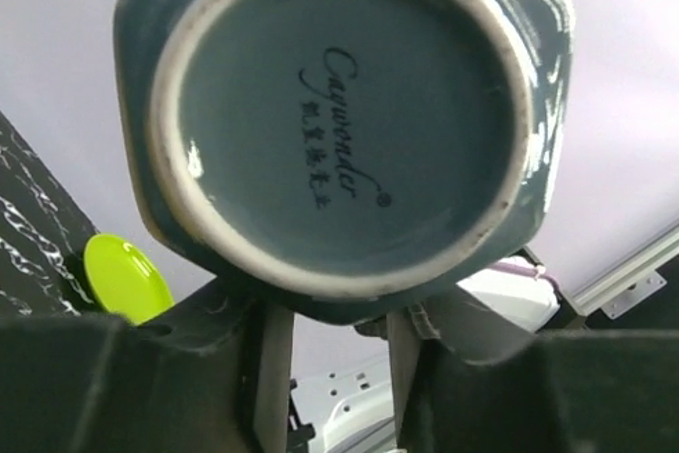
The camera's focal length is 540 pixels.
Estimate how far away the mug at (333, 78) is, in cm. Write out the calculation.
Physical span ≈ 6.4 cm
Opposite edges: (116, 59), (564, 100)
Span in pixels = √((564 - 116)² + (100 - 59)²) = 450 px
Distance from the camera = focal length · physical span / span in pixels = 540 · 6.4 / 450 = 7.7 cm
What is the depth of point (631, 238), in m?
0.82
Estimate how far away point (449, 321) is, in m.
0.08
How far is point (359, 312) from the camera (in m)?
0.09
